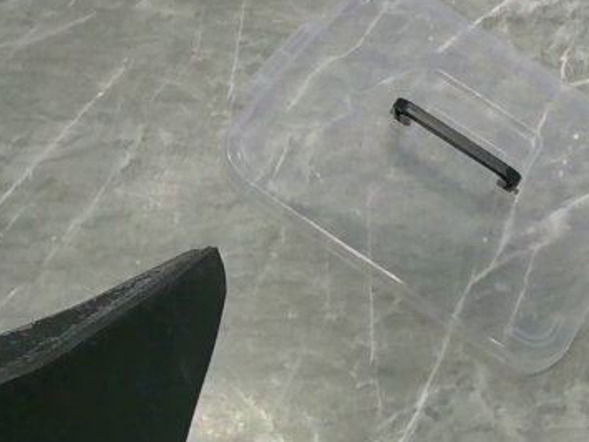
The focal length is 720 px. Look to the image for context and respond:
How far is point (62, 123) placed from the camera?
1.369 feet

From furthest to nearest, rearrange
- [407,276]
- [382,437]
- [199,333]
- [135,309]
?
[407,276], [382,437], [199,333], [135,309]

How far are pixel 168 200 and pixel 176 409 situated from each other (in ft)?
0.903

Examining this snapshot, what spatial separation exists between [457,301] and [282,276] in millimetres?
95

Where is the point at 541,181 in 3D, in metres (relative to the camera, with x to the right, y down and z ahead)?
(0.149, -0.023, 0.413)

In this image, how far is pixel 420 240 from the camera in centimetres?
39.9

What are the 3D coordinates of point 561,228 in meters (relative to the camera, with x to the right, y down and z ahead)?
(0.157, 0.005, 0.403)

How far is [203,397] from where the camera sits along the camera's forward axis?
368mm

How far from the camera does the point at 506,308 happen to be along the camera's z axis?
0.386 m

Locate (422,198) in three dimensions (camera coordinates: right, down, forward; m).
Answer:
(0.074, -0.013, 0.408)

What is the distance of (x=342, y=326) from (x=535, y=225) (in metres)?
0.127

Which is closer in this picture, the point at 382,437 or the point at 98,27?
the point at 382,437

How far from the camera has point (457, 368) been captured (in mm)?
374

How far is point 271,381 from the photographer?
0.371 metres

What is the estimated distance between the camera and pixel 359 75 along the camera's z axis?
1.425 ft

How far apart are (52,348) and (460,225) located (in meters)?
0.326

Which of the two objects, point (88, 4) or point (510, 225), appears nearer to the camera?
point (510, 225)

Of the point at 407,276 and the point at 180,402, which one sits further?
the point at 407,276

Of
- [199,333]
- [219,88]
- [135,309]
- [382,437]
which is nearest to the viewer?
[135,309]

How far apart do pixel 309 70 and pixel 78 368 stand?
0.351 m

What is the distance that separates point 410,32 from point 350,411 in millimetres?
234

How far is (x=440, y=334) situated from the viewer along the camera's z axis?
38.0 cm

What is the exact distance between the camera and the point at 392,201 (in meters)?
0.407
